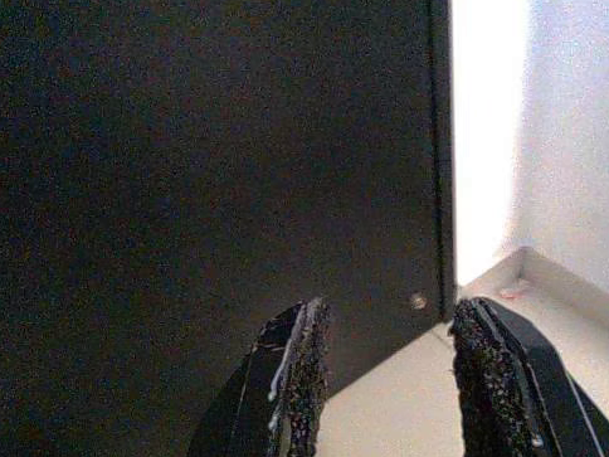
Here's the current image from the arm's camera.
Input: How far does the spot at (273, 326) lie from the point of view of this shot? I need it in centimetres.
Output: 9.9 cm
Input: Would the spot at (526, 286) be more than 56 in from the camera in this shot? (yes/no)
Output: No
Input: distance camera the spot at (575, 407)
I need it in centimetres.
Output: 6.9 cm
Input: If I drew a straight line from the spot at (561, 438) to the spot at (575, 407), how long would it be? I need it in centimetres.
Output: 0.6 cm
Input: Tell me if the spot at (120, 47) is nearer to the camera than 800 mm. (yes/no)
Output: Yes
